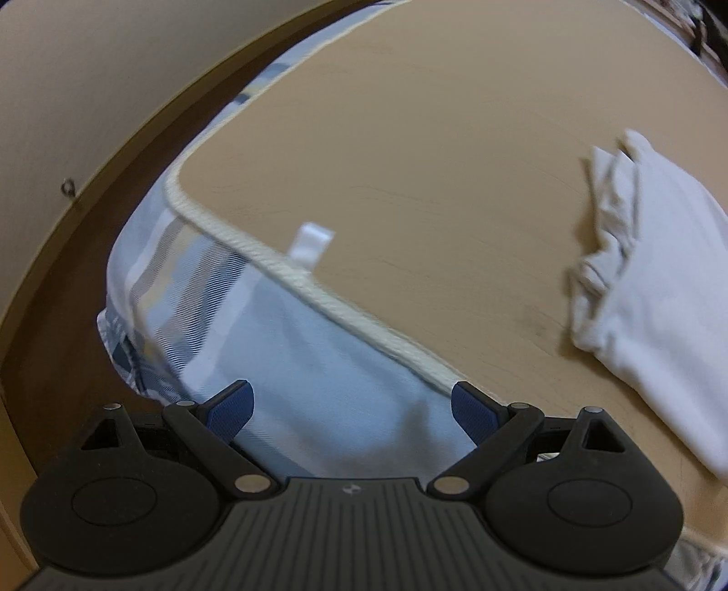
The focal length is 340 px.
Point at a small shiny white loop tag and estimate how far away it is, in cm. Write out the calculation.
Location: (310, 241)
Endpoints: (297, 265), (320, 225)
Size in the image = √((320 − 297)² + (265 − 225)²) = 46 px
Real size ≈ 3.4 cm
Distance from the camera = focal length × real size / size in the image = 340 × 3.4 / 46 = 25.1 cm
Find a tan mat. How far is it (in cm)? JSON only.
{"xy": [410, 159], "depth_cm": 26.1}
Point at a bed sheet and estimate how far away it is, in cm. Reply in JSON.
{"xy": [191, 291], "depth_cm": 23.4}
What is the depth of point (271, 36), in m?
1.150
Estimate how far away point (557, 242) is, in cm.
23.4
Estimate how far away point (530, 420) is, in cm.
8.5
